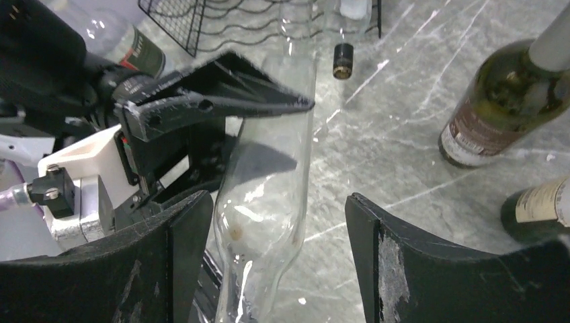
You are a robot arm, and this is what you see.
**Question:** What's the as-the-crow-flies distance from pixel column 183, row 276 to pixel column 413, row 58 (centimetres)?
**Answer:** Approximately 48 cm.

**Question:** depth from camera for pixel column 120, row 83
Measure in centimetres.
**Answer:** Maybe 22 cm.

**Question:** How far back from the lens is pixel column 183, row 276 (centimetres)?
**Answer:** Somewhere near 11 cm.

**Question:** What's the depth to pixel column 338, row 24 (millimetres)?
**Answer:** 519 mm.

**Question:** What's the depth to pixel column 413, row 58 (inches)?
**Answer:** The depth is 18 in.

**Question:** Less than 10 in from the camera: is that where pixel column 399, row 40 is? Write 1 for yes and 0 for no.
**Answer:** 0

